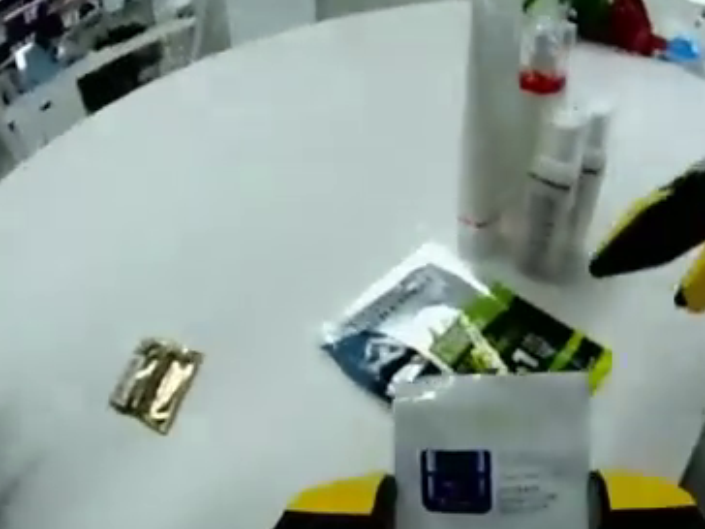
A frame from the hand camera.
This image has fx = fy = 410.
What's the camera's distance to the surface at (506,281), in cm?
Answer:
28.0 cm
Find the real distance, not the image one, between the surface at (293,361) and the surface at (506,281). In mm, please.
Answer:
159 mm
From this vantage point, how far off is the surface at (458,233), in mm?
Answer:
325 mm
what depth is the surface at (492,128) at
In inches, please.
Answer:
9.0 in
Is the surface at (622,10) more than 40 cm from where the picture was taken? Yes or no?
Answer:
yes
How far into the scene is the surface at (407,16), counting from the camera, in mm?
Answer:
1083 mm
